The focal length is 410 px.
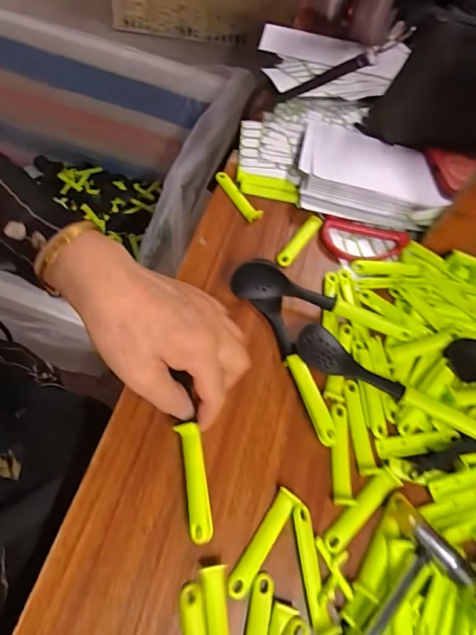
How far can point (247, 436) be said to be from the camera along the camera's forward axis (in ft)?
1.147

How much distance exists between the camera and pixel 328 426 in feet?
1.119

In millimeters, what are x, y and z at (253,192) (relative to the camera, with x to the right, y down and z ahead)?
(18, -147, 459)

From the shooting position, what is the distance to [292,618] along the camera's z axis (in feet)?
0.982

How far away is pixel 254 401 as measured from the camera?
1.187ft

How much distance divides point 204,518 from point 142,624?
0.237ft

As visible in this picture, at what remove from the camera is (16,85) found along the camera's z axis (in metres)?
0.987

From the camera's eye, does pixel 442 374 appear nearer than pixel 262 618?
No

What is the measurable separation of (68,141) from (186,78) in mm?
454

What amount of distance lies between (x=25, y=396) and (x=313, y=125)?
1.461ft

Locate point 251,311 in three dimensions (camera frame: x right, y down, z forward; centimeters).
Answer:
(1.3, -0.9, 39.3)

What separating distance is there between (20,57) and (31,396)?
3.035ft

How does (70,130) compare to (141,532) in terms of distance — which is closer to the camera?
(141,532)

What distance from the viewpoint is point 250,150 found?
48.2 cm

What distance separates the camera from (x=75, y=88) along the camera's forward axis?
0.954 meters

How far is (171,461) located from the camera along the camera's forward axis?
1.079 feet

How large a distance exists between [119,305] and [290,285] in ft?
0.598

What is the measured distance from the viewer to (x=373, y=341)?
0.394 metres

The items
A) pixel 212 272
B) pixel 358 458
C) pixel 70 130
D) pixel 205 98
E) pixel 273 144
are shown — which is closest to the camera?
pixel 358 458

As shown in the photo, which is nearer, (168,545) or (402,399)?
(168,545)

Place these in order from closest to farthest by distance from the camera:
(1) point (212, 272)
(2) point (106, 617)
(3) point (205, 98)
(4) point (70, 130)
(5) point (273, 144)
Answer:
1. (2) point (106, 617)
2. (1) point (212, 272)
3. (5) point (273, 144)
4. (3) point (205, 98)
5. (4) point (70, 130)

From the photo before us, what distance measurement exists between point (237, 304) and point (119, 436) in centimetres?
15.5

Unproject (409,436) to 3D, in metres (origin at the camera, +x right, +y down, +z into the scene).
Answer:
(0.146, 0.098, 0.365)
